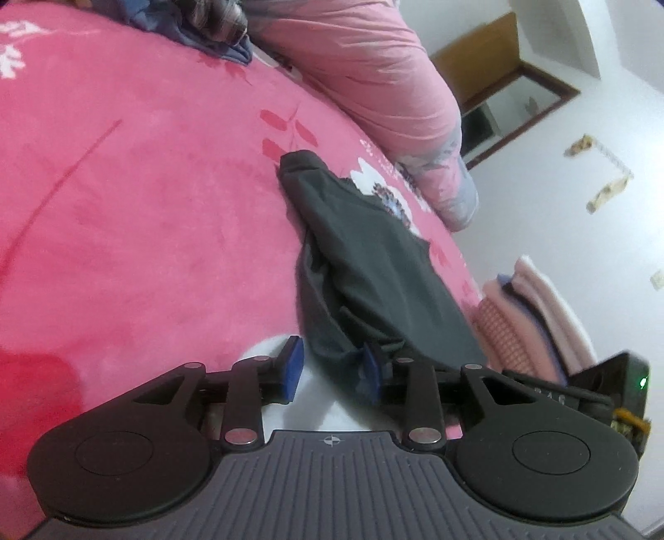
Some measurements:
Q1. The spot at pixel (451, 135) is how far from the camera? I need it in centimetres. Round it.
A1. 80 centimetres.

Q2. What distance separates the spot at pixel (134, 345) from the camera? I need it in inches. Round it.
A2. 4 inches.

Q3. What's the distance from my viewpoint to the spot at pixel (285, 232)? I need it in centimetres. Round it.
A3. 22 centimetres.

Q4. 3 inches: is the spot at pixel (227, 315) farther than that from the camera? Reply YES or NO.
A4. YES.

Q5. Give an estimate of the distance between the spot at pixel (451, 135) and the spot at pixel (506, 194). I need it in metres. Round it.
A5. 1.20 metres.

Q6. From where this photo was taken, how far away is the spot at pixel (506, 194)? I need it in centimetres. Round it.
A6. 173 centimetres.

